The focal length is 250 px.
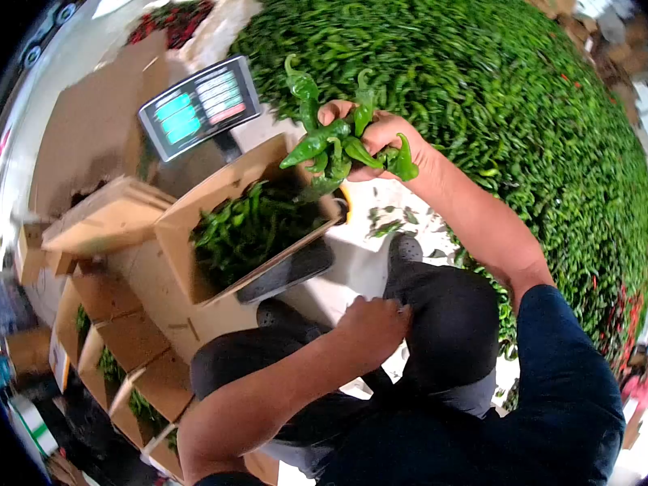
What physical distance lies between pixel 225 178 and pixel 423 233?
0.615m

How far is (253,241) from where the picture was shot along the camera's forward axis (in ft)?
1.630

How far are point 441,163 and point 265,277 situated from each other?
49.0 cm

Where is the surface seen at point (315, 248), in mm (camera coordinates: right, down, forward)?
(-21, 14, 639)

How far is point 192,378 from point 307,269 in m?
0.414

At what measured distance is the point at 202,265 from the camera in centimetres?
46.4

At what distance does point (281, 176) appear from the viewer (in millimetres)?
512

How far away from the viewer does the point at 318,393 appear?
228 millimetres

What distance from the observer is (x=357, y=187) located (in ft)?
2.449

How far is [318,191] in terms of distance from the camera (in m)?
0.284

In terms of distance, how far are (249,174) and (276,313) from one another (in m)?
0.396

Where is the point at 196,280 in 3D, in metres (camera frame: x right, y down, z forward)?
(-0.260, 0.076, 0.454)

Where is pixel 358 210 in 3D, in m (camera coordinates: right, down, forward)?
(0.102, -0.099, 0.739)

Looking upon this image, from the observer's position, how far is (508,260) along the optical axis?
0.852 feet

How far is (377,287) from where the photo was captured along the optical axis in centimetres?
73.8

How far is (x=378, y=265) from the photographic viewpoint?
0.742m
